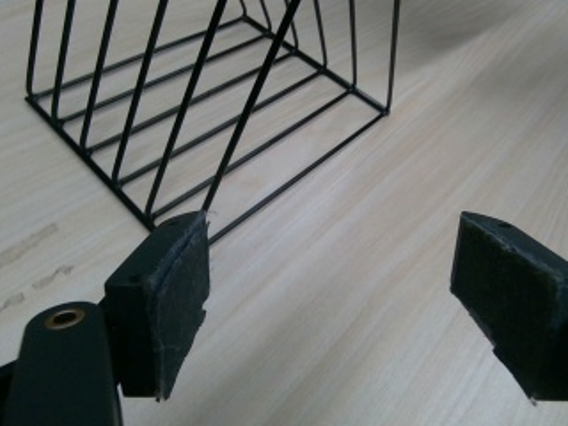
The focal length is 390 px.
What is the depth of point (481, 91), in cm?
33.9
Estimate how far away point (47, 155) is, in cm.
22.9
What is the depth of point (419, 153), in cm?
28.1
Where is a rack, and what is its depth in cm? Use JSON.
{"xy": [164, 162], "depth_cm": 19.4}
